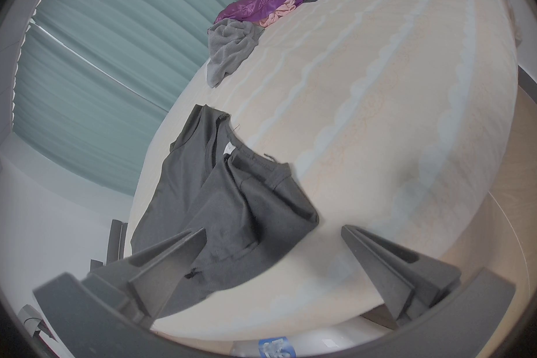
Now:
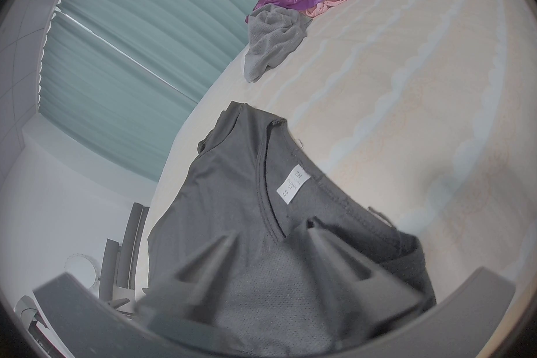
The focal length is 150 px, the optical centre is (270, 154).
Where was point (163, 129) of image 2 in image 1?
[136, 140]
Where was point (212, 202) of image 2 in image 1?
[181, 187]
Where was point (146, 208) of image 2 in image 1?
[125, 224]
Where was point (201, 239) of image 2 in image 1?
[173, 219]
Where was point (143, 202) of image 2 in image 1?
[122, 219]
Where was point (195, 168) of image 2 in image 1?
[167, 166]
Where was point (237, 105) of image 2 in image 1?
[200, 107]
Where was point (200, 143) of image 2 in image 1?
[171, 144]
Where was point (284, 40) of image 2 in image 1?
[238, 50]
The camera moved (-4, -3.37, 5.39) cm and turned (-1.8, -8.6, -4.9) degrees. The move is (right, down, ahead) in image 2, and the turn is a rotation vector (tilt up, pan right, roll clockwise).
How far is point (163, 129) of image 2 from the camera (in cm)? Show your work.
Same point in image 1: (136, 140)
Lens distortion: too large to triangulate
Depth by eye: about 161.3 cm
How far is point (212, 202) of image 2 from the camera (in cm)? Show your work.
Same point in image 1: (181, 187)
Lens distortion: too large to triangulate
Depth by eye: about 21.7 cm
